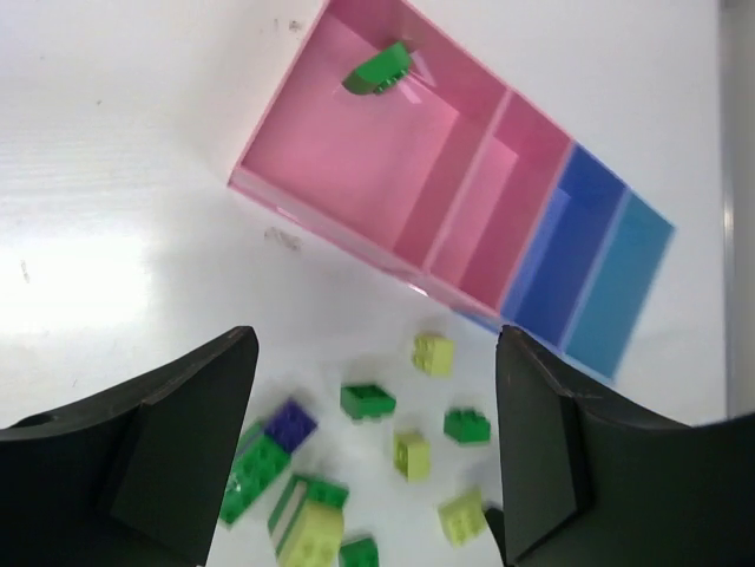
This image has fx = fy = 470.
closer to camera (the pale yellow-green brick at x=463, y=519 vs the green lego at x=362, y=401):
the green lego
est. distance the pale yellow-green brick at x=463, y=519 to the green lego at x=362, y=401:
6.8 inches
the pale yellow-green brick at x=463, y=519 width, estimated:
1.7 inches
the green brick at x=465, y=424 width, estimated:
1.6 inches
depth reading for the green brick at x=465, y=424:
16.1 inches
